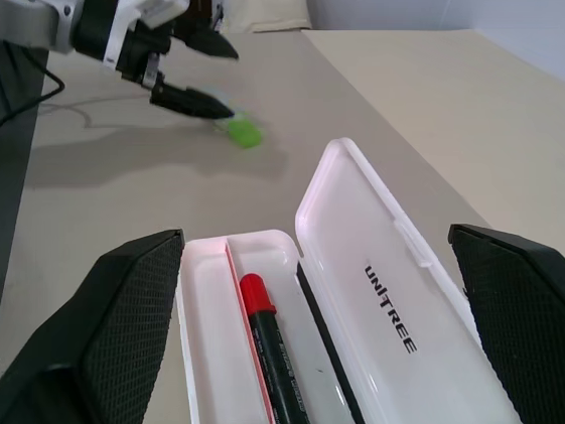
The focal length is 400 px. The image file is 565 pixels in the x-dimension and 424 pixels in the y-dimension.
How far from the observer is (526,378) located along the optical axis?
0.07 metres

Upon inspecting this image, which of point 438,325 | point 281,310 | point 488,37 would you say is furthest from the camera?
point 488,37

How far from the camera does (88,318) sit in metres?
0.06

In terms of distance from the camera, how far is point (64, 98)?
0.45m

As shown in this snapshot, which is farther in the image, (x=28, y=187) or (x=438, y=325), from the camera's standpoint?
(x=28, y=187)

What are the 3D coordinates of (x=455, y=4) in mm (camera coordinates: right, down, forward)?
(409, -491, 924)

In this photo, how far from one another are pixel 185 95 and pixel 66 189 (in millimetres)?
138

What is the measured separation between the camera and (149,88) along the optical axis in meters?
0.36

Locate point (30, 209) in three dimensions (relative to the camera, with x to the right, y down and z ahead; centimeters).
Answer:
(-20.5, -0.2, 32.4)

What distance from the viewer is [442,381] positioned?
0.18m

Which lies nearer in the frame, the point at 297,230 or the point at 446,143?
the point at 297,230

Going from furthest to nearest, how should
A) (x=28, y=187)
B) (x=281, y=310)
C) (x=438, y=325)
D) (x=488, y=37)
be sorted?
(x=488, y=37) → (x=28, y=187) → (x=281, y=310) → (x=438, y=325)

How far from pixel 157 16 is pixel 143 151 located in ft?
0.44

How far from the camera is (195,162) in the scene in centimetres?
39.3

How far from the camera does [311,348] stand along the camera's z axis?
253 millimetres

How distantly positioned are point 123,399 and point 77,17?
1.081ft

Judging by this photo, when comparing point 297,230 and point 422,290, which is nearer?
point 422,290

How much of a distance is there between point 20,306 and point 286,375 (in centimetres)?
18.0

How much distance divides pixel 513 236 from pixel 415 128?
1.523 ft

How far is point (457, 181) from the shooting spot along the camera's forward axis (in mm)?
437

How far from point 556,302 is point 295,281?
23.0 centimetres

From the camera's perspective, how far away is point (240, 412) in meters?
0.22

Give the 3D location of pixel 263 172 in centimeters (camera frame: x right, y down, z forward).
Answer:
(-1.9, -3.9, 39.4)
